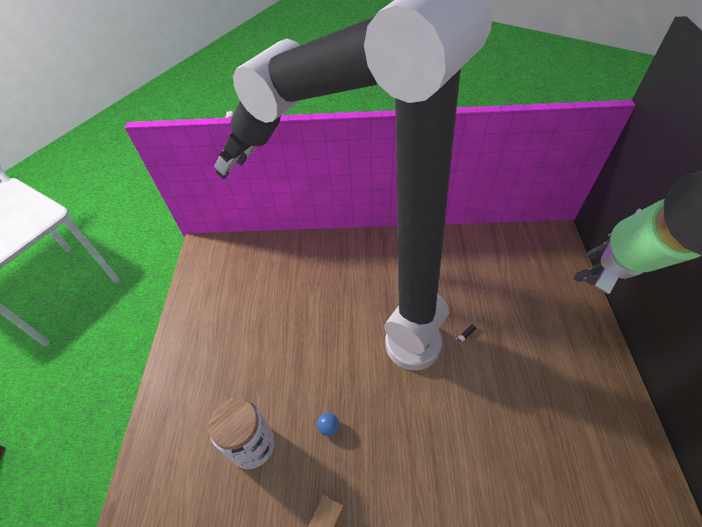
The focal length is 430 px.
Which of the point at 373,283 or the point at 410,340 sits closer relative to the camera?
the point at 410,340

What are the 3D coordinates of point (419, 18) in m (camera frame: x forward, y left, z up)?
(0.379, -0.061, 0.217)

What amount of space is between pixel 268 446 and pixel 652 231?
688 millimetres

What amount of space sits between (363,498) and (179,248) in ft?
5.590

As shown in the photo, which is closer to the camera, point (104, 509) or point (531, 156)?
point (104, 509)

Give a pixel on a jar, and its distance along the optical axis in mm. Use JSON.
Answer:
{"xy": [241, 433], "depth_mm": 710}

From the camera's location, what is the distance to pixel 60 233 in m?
2.243

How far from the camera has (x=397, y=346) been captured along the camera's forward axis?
2.988ft

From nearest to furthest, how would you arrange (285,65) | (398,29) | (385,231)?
(398,29)
(285,65)
(385,231)

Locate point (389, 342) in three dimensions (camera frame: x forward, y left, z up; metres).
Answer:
(0.918, -0.082, -0.168)

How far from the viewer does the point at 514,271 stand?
105.6 cm

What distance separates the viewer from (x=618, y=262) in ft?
1.740

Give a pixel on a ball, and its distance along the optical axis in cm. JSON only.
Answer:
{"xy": [328, 424], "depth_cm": 81.2}

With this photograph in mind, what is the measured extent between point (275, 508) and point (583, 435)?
1.937 feet

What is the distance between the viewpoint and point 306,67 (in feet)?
1.841

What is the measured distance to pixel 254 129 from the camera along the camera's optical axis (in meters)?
0.744

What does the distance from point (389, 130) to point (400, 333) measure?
1.417 ft

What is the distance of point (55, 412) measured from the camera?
166.1 cm

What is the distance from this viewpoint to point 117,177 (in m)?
2.493
